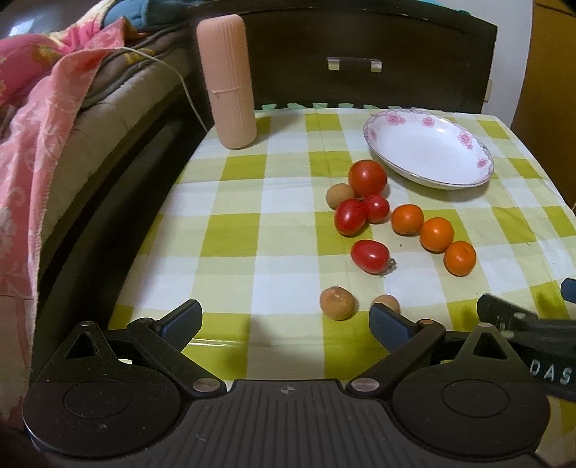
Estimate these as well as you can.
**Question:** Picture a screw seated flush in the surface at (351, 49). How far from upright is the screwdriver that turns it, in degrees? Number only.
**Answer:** 89

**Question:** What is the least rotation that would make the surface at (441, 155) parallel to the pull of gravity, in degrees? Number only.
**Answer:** 86

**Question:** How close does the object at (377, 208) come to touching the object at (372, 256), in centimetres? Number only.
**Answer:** 4.0

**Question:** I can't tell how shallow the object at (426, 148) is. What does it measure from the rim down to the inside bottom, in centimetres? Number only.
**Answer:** 2.8

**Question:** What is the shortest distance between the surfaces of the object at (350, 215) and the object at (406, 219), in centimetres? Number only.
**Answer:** 2.7

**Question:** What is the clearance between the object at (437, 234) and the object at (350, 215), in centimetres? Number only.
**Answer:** 5.5

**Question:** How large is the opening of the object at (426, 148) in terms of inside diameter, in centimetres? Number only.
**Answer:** 17.3

